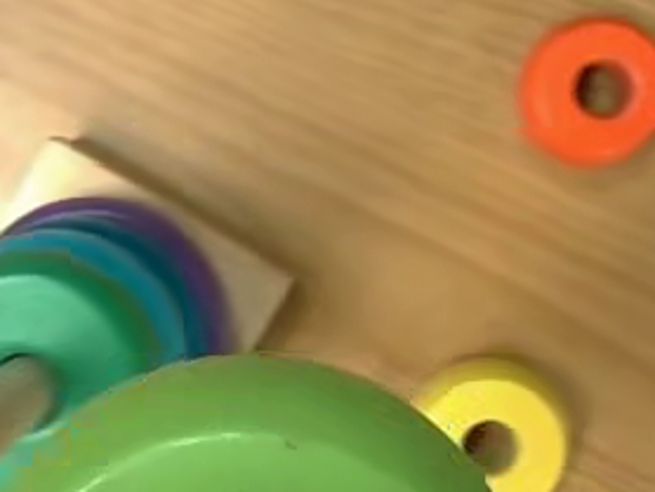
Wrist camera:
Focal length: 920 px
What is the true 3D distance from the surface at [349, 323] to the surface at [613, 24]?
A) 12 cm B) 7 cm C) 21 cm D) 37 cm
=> A
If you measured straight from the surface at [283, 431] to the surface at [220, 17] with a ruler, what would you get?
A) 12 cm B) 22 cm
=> B
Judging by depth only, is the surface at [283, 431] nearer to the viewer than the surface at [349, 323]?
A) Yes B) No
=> A
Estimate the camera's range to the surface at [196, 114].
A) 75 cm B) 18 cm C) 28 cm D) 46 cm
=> C
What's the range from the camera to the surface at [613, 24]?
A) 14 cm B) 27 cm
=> B
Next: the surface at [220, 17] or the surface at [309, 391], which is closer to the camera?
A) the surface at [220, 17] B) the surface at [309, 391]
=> B
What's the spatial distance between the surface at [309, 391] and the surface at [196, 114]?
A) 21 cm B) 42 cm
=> A
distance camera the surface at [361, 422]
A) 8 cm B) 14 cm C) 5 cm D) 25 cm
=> A
